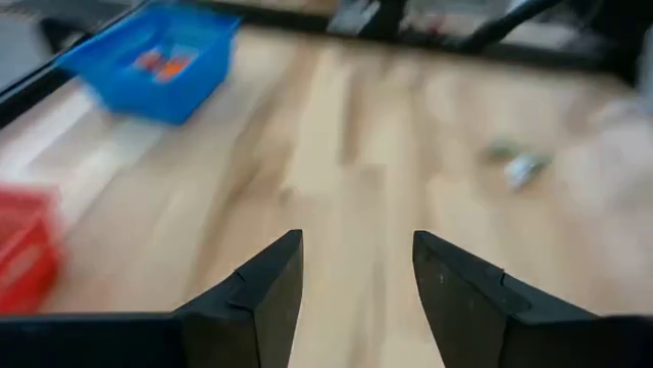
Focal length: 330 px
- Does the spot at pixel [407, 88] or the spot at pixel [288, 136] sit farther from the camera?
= spot at pixel [407, 88]
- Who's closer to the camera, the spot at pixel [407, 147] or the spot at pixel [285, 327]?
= spot at pixel [285, 327]
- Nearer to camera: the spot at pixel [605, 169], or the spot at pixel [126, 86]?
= spot at pixel [126, 86]
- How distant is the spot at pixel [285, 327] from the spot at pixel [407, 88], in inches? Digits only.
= 16.2
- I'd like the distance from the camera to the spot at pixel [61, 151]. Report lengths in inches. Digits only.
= 11.6
